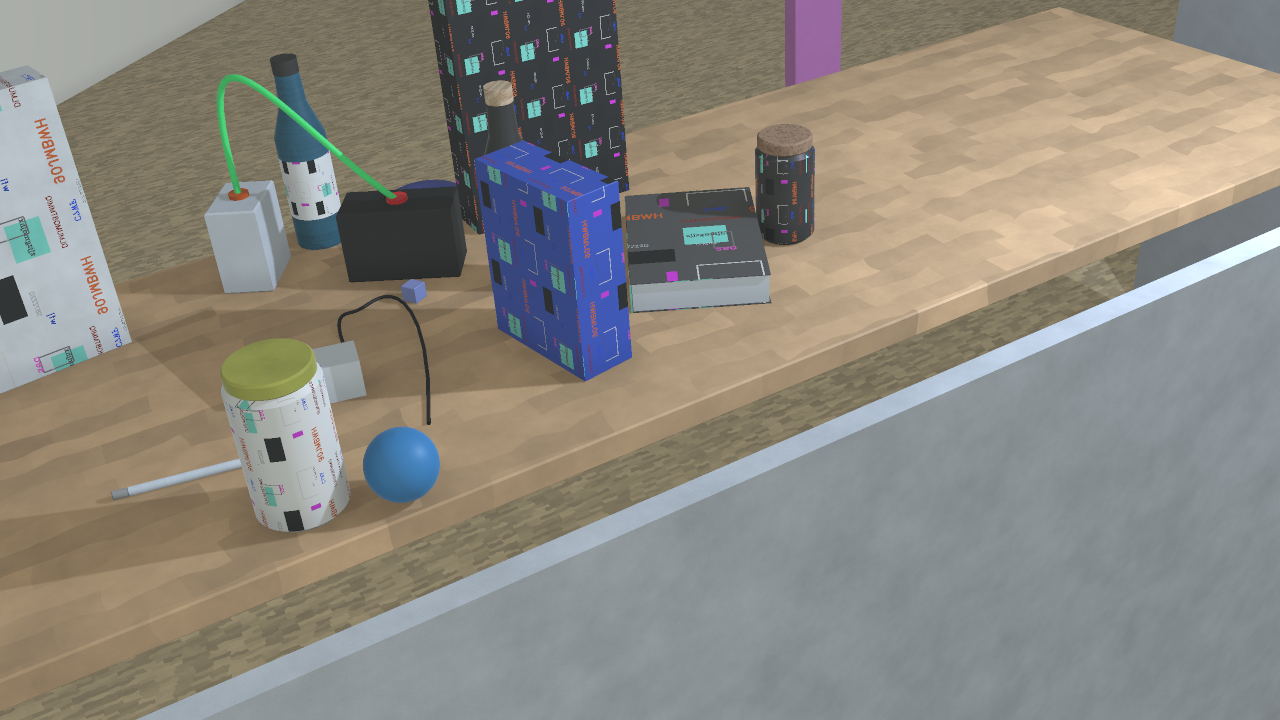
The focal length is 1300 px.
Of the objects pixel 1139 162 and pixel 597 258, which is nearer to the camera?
pixel 597 258

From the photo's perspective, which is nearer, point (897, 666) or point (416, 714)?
point (416, 714)

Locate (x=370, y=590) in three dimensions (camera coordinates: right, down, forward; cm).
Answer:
(-42.8, 36.6, 206.6)

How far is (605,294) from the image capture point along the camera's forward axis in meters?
1.27

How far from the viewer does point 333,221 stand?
1573 millimetres

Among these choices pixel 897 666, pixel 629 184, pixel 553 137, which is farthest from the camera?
pixel 629 184

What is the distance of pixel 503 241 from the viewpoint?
1.31 meters

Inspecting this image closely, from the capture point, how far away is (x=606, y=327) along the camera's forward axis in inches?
50.59

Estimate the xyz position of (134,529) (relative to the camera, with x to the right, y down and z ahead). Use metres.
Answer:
(-0.444, 0.149, 1.141)

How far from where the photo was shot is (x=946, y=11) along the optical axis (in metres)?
4.28

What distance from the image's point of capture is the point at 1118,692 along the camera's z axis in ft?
3.98

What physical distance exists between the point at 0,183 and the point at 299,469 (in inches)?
18.37

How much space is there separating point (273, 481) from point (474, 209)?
1.873 ft

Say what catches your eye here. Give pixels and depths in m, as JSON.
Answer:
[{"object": "cube", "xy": [413, 291], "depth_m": 1.443}, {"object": "jar", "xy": [785, 183], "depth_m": 1.465}]

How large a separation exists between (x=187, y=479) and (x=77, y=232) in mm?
323

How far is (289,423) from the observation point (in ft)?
3.48

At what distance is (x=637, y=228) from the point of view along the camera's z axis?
4.904 ft

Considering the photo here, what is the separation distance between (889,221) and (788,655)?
75.8 cm
